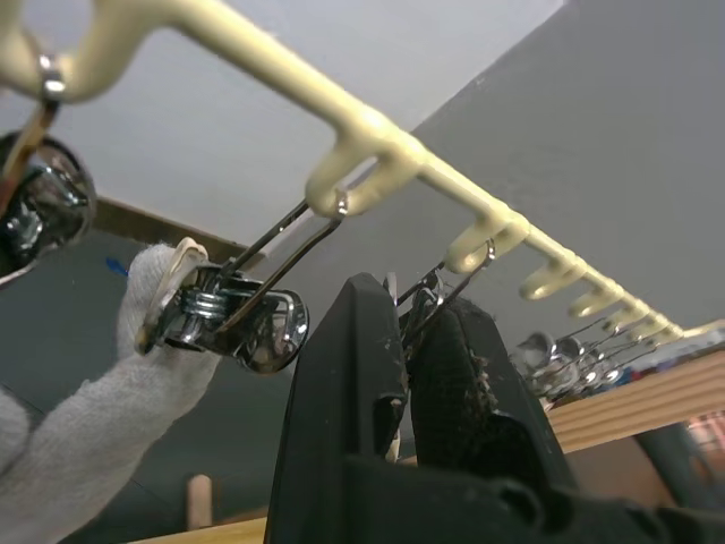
The z-distance from the camera to the spot at (185, 23) is 7.1 cm.
The image puts the spot at (297, 86) at a depth of 7.8 cm.
Looking through the camera, the spot at (502, 351) is about 7.4 cm away.
The spot at (351, 290) lies at a distance from the spot at (354, 368) of about 2.1 cm.
The Euclidean distance from the spot at (300, 394) to the spot at (370, 309) measures 1.8 cm.
